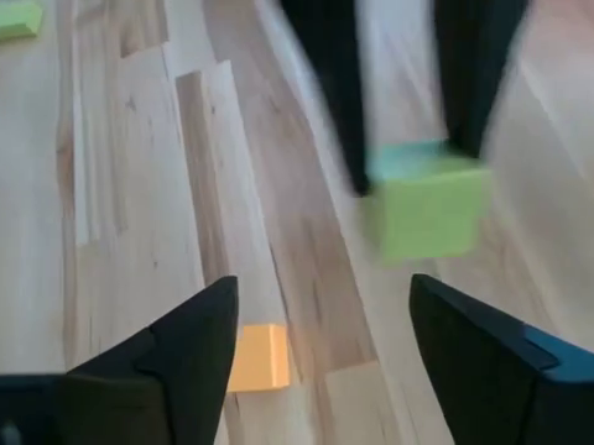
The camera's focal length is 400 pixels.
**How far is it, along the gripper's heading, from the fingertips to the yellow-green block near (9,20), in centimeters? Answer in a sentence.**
Ignoring sideways offset, the yellow-green block near (9,20) is ahead of the fingertips along the gripper's axis by 29.3cm.

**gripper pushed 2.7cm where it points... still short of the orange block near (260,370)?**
yes

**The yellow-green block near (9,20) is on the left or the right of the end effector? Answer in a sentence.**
Relative to the gripper, the yellow-green block near (9,20) is on the left.

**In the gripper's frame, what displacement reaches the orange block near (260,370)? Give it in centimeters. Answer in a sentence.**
The fingertips will meet the orange block near (260,370) after a gripper-frame move of 2.5cm to the left, 7.6cm down and 5.8cm forward.

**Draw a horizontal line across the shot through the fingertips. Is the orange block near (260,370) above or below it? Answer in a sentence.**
In the shot, the orange block near (260,370) is below the fingertips.

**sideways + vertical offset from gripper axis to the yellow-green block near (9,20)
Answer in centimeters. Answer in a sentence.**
The in-plane displacement from the gripper axis to the yellow-green block near (9,20) amounts to 26.0cm to the left and 10.1cm up.

